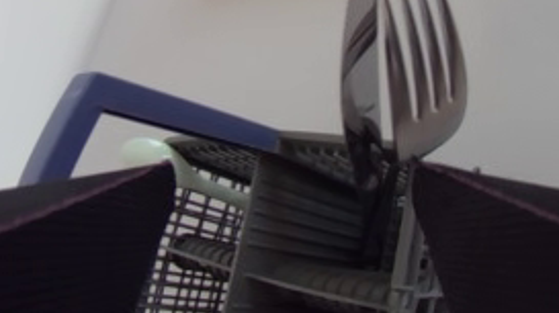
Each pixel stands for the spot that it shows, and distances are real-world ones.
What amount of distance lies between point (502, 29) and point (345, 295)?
0.645ft

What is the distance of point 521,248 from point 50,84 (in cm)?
67.2

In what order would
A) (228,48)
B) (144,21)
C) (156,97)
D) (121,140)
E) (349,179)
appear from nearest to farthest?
1. (156,97)
2. (349,179)
3. (228,48)
4. (121,140)
5. (144,21)

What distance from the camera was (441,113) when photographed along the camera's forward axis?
0.124 m

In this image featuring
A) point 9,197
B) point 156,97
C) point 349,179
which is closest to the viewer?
point 9,197

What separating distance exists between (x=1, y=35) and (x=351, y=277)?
586mm

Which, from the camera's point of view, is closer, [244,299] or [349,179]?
[244,299]

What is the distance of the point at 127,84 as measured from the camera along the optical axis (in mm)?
143

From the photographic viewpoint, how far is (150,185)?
0.105 m

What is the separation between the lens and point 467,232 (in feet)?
0.298

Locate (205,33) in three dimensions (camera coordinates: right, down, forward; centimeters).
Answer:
(-7.7, -12.6, 46.5)

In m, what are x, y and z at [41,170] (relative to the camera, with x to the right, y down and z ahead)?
(-0.069, 0.007, 0.124)

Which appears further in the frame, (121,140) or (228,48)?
(121,140)

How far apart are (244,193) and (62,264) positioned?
0.647 ft

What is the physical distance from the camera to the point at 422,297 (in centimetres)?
15.8

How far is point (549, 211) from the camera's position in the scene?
2.53 inches

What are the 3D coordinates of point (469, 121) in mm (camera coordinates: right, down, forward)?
(115, -18, 265)

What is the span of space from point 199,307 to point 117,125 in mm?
316

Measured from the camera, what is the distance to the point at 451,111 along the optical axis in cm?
12.6

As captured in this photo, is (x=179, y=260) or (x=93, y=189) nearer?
(x=93, y=189)

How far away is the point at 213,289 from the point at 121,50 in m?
0.406

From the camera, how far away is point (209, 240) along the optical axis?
0.249m

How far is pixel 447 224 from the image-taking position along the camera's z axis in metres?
0.101
